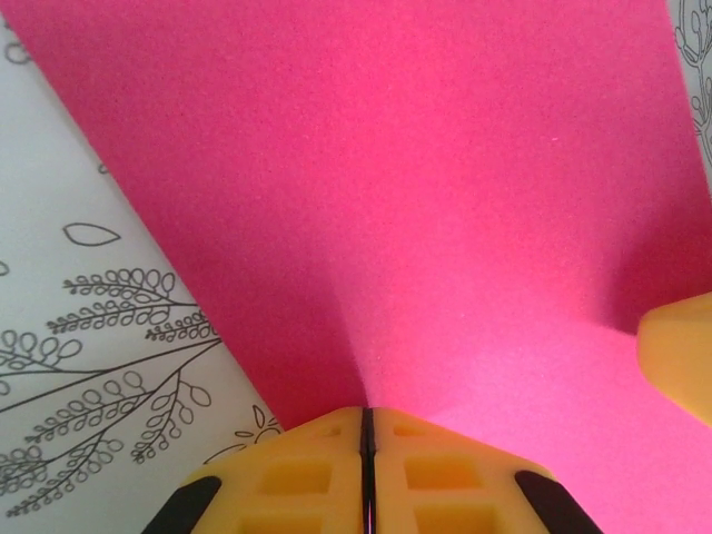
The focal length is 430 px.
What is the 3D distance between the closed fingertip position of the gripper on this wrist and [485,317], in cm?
3.6

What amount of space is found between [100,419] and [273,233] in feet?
0.137

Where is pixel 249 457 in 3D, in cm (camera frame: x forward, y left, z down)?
(6.9, 1.8, 3.1)

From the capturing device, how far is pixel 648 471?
0.129m

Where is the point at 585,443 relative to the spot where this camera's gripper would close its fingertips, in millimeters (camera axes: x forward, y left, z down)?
(23, -60, 13)

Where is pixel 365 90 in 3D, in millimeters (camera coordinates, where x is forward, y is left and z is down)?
(77, -1, -32)

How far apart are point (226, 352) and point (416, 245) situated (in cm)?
4.2

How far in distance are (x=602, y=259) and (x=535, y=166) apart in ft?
0.108

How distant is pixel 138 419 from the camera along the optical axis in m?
0.073

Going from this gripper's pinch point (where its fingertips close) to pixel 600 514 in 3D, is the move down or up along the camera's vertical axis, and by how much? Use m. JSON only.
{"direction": "down", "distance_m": 0.038}

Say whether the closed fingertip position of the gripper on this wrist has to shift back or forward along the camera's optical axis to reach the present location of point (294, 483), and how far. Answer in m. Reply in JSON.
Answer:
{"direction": "back", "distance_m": 0.022}

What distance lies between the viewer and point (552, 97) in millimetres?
96

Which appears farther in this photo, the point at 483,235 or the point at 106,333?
the point at 483,235

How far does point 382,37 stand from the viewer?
0.249ft

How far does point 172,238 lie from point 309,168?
25 mm

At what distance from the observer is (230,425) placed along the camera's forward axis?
81mm

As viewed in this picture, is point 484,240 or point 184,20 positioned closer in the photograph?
point 184,20

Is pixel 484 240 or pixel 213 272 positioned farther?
pixel 484 240

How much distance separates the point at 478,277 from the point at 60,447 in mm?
84

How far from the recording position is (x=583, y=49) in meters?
0.097

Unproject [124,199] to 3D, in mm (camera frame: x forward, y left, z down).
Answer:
(65, 36, -10)

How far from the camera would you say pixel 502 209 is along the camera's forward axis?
0.315 feet

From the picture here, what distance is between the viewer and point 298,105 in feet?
0.236

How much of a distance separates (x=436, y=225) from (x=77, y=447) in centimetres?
7.5

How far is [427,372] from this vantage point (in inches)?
3.72
